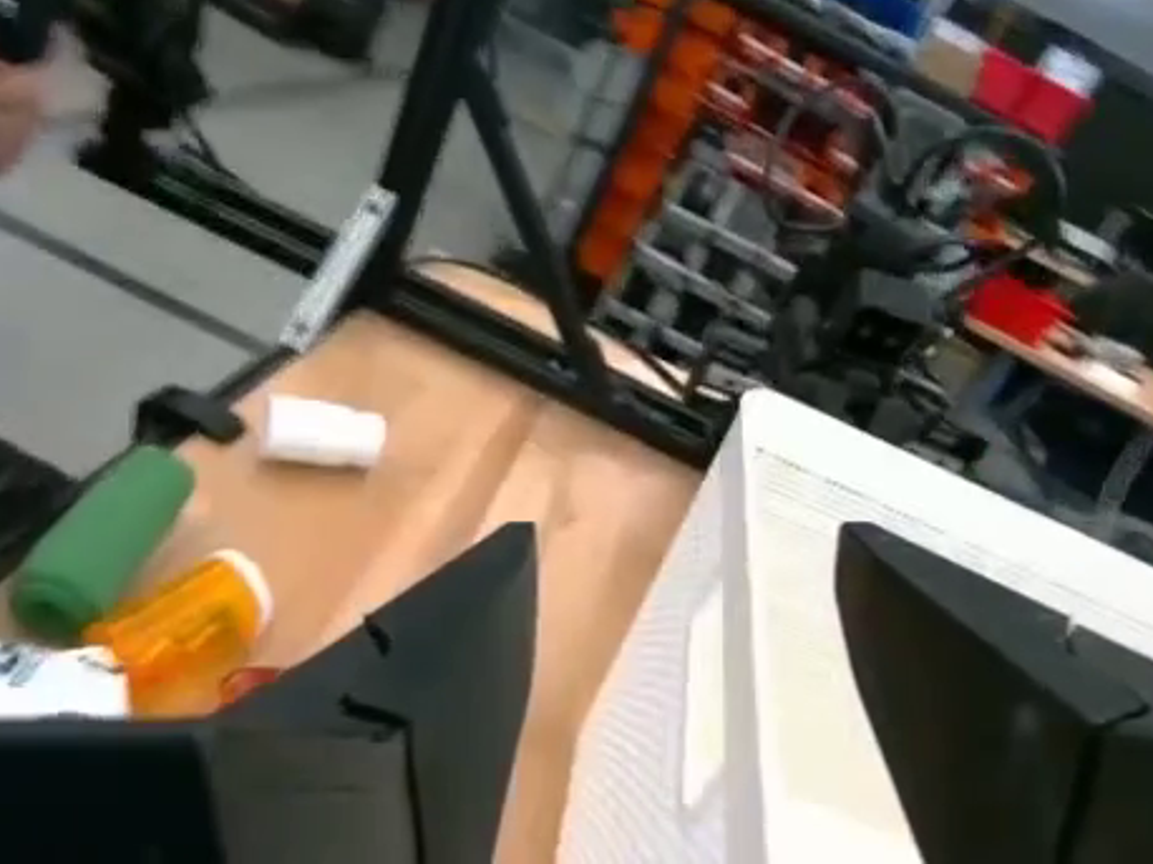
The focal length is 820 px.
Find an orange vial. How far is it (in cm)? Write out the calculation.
Position in the image: (179, 636)
Opposite edges: (161, 587), (221, 680)
Apparent size = √((221 - 161)² + (680 - 587)²) = 111 px
Physical size ≈ 5.2 cm
Distance from the camera = focal length · physical size / apparent size = 820 · 5.2 / 111 = 38.4 cm
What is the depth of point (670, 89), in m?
2.17
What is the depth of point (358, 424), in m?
0.52
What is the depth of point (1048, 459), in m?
2.57
